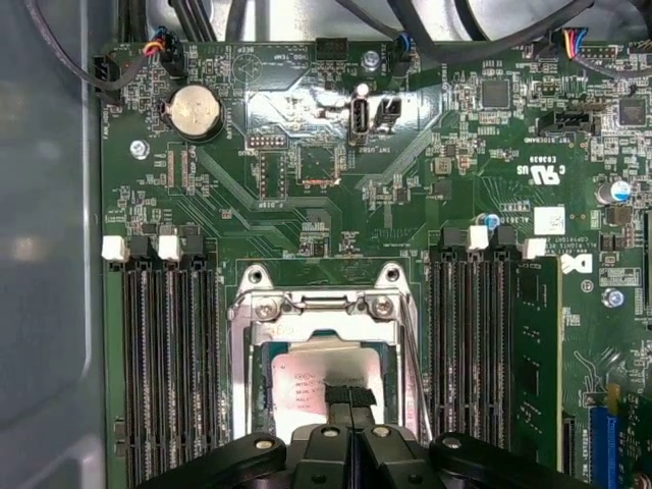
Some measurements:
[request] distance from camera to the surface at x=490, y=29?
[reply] 18 centimeters
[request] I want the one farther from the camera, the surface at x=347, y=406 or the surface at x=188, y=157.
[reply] the surface at x=188, y=157
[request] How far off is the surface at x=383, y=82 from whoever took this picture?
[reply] 17 centimeters
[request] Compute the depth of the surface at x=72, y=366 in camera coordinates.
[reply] 15 centimeters
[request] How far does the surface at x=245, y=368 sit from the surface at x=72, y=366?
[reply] 6 centimeters
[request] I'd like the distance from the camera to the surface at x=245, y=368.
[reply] 17 centimeters
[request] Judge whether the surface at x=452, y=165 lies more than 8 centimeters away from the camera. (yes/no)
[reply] yes
